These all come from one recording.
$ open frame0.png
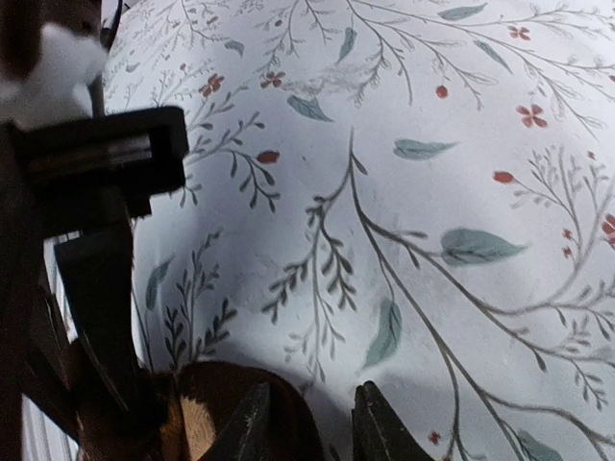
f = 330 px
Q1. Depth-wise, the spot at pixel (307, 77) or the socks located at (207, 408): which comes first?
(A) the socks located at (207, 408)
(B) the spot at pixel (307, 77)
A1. (A) the socks located at (207, 408)

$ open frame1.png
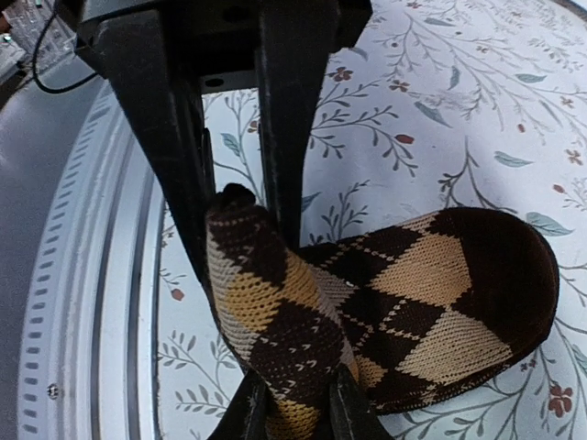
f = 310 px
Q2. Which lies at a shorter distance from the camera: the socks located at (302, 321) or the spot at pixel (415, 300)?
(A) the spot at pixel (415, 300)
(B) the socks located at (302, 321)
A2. (B) the socks located at (302, 321)

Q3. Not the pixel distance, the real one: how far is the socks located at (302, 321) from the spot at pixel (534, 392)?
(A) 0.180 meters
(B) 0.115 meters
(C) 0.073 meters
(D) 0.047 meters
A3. (B) 0.115 meters

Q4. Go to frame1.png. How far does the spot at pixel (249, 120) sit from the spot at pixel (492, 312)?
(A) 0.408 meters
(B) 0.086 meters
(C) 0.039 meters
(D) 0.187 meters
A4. (D) 0.187 meters

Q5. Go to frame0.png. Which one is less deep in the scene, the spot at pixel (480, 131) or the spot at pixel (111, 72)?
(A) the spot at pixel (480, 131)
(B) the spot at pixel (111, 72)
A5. (A) the spot at pixel (480, 131)

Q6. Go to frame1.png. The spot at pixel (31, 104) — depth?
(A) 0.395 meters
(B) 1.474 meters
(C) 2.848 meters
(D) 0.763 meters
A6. (A) 0.395 meters

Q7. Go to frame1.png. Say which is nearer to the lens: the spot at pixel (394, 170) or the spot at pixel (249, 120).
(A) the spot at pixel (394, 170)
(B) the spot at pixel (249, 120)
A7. (A) the spot at pixel (394, 170)

